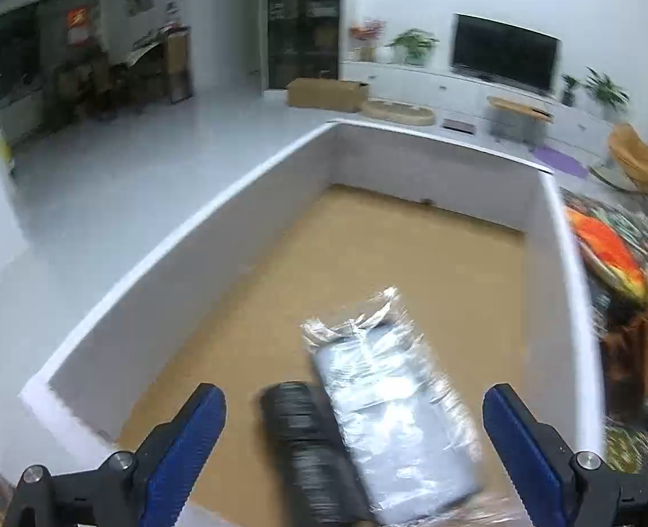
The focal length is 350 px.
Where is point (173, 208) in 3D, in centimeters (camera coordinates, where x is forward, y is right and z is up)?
(171.4, -78.7, 29.8)

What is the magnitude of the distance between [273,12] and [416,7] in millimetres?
1438

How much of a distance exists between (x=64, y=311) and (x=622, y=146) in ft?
10.603

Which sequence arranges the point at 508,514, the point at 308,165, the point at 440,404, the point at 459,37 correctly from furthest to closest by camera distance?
the point at 459,37, the point at 308,165, the point at 440,404, the point at 508,514

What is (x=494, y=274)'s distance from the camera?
0.369 metres

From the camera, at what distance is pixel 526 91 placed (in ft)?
7.990

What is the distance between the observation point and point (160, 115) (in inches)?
119.99

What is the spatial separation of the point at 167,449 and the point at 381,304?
27.8 centimetres

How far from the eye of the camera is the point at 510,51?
230.8cm

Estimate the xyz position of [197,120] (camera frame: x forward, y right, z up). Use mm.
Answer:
(2837, -1148, 1289)

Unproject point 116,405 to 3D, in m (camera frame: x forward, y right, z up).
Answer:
(0.222, -0.164, -0.105)

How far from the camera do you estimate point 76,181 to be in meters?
2.143

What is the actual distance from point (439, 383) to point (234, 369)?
0.169 metres

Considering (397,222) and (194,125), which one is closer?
(397,222)

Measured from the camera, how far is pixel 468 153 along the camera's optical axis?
0.426 meters

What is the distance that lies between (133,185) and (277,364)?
84.07 inches

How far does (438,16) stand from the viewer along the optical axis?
2.442 meters

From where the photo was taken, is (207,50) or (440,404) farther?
(207,50)

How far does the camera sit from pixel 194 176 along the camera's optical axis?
197.2 cm

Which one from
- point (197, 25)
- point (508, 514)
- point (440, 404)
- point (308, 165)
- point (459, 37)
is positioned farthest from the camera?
point (197, 25)

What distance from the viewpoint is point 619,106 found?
2.037m

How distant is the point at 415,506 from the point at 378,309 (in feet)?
0.608

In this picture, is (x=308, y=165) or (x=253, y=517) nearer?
(x=253, y=517)
